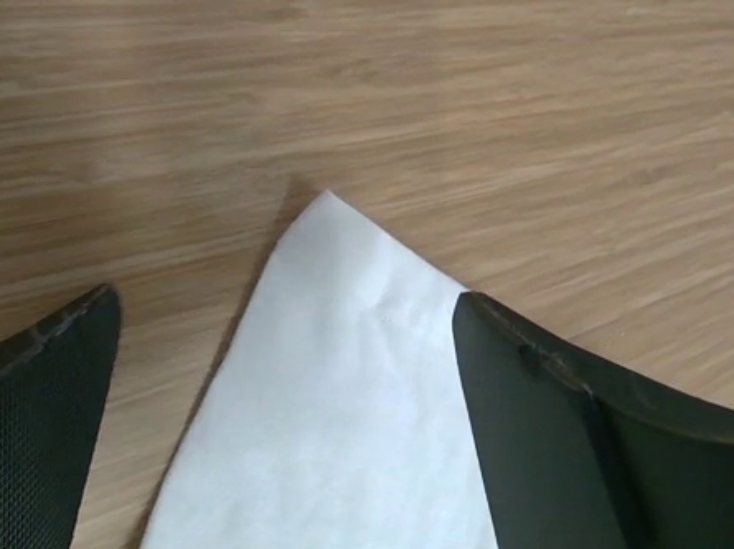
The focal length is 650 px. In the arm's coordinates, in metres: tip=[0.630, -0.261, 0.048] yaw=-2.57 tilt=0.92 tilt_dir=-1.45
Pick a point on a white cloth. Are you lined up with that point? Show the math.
White cloth: pixel (324, 488)
Where the gripper would land if it went straight down: (245, 279)
Offset right in the picture ≈ 0.025 m
Offset up in the picture ≈ -0.064 m
Picture right, in the arm's axes = (cos(yaw), sin(yaw)) = (cos(-2.57), sin(-2.57)) = (-0.841, -0.541)
Picture up, in the arm's axes = (-sin(yaw), cos(yaw)) = (0.541, -0.841)
Move = offset right * picture right + offset up * picture up = 0.025 * (-0.841, -0.541) + (-0.064) * (0.541, -0.841) = (-0.056, 0.040) m
New position = tip + move = (0.630, -0.261) + (-0.056, 0.040) = (0.574, -0.221) m
Distance to move = sqrt((-0.056)^2 + 0.040^2) = 0.069 m
Lined up (within 0.02 m)? 0.069 >= 0.02, so no
